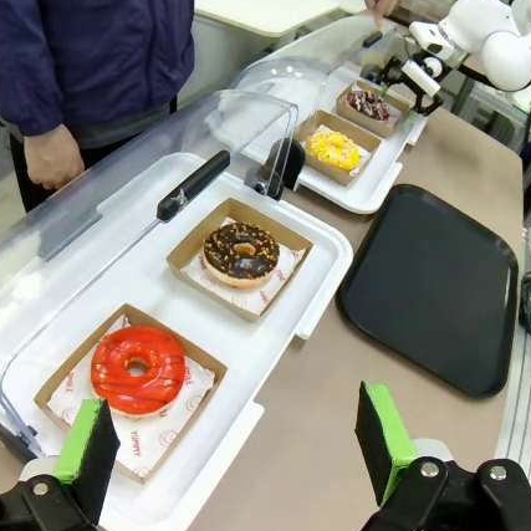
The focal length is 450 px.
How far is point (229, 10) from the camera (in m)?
1.014
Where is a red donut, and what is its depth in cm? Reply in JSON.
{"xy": [133, 396], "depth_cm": 40.5}
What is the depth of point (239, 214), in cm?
59.2
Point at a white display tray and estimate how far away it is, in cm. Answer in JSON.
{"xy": [148, 514], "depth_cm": 36.6}
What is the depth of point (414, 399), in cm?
48.1
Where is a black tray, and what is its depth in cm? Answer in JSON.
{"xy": [429, 285], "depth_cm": 58.7}
